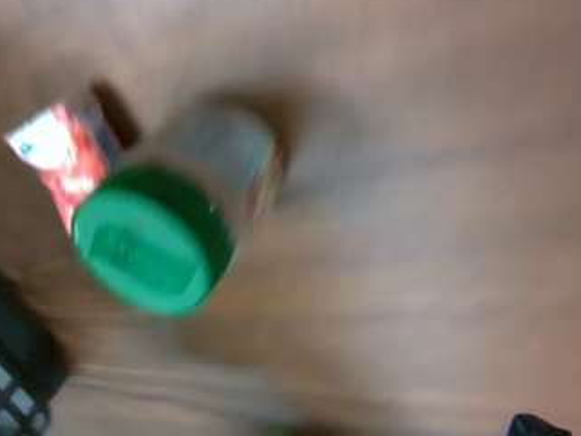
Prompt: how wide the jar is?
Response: about 2.3in

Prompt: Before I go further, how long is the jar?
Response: about 4.1in

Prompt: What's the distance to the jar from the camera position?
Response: about 8.7in

